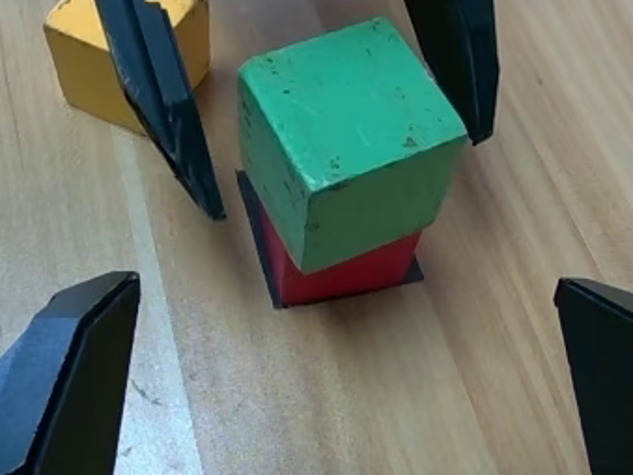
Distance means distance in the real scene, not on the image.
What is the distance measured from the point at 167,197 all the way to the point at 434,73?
9.6 centimetres

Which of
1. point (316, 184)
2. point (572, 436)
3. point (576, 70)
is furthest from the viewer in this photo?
point (576, 70)

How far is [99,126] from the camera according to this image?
0.848 ft

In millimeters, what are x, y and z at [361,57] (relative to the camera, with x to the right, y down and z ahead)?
(10, -42, 176)

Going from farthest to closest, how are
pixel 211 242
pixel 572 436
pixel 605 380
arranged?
pixel 211 242 > pixel 572 436 > pixel 605 380

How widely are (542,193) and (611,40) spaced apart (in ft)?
0.275

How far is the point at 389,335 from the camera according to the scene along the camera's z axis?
0.226m

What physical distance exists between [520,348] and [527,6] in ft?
0.495

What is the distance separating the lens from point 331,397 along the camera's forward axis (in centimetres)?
21.5

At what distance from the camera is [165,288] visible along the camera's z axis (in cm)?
22.9

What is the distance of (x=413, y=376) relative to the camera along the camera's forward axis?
21.9cm

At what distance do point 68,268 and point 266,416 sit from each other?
0.259ft

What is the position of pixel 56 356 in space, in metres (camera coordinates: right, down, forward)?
(-0.034, 0.016, 0.096)

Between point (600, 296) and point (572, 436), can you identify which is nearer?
point (600, 296)

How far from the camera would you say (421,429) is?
211 mm

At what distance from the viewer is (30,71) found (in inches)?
10.57

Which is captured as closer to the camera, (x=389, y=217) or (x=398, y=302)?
(x=389, y=217)

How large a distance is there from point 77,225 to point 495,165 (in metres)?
0.144

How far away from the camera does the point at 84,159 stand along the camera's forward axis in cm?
25.1

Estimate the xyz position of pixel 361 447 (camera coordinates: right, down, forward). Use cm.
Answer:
(1.3, 6.0, 20.7)

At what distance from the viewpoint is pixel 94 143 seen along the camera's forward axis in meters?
0.255

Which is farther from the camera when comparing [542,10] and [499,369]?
[542,10]

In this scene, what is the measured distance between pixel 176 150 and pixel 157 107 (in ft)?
0.036
